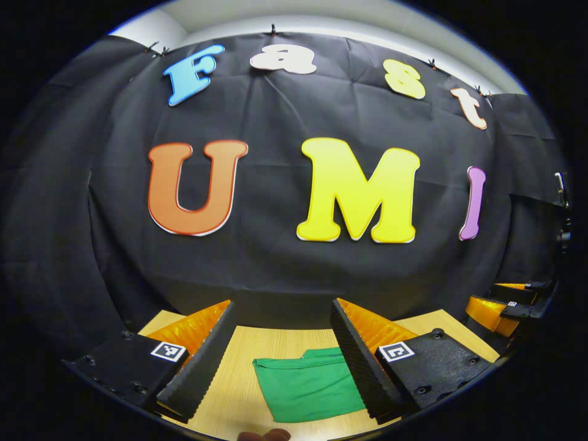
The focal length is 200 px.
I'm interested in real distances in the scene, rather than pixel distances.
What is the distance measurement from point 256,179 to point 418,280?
1.865 ft

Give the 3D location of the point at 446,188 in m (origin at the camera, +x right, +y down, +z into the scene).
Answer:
(0.467, -0.111, 0.459)

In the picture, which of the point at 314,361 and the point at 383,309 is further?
the point at 383,309

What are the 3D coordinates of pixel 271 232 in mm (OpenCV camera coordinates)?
(-51, 31, 446)

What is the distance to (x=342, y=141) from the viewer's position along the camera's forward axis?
16.86 inches

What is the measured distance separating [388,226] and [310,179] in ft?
0.780

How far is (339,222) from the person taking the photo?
0.455 meters

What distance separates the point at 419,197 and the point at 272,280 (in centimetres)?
46.4

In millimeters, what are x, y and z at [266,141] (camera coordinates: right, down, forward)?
(-64, -209, 420)

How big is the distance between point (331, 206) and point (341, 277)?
206 mm

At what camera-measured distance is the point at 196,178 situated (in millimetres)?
424

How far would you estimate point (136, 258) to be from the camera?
42.7 centimetres

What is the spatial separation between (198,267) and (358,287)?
43.0 centimetres

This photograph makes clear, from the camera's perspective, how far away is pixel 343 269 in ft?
1.546

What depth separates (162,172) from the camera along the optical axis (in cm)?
41.4

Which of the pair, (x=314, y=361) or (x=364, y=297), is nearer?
(x=314, y=361)

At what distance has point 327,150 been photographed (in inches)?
16.76

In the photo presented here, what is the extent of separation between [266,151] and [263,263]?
30.2cm

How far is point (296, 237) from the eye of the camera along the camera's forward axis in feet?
1.481

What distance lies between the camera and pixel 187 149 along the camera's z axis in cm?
41.2
